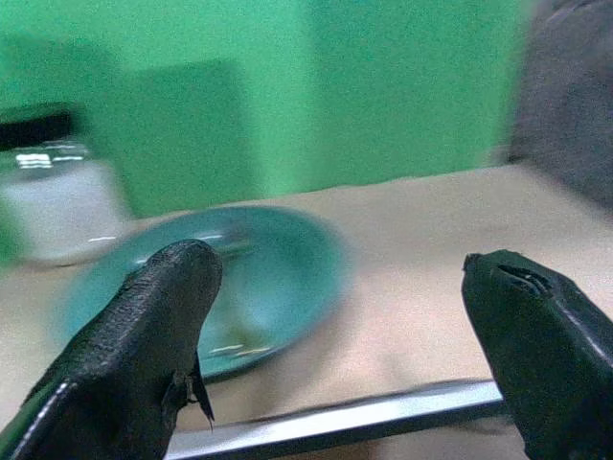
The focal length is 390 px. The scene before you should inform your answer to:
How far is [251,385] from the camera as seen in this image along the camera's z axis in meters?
0.262

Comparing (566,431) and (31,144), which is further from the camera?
(31,144)

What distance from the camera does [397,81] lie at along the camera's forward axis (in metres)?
0.475

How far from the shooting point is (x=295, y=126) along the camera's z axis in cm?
48.7

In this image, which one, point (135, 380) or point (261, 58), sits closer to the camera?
point (135, 380)

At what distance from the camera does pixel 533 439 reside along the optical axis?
0.072m

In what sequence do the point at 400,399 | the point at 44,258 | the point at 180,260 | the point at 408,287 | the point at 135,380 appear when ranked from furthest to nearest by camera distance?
the point at 44,258
the point at 408,287
the point at 400,399
the point at 180,260
the point at 135,380

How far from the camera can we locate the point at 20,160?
38.2 centimetres

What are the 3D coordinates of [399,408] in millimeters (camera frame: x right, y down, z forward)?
(55, 109, 237)

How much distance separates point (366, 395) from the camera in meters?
0.248

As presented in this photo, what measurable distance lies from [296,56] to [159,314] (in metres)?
0.441

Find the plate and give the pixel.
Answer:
(269, 272)

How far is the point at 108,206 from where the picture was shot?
0.435 m

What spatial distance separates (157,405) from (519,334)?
68mm

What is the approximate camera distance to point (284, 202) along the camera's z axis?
50.6cm

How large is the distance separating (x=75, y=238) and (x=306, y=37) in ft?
1.109

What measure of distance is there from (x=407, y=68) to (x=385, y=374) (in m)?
0.363

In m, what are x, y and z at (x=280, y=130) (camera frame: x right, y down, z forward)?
(-0.037, -0.123, 0.487)
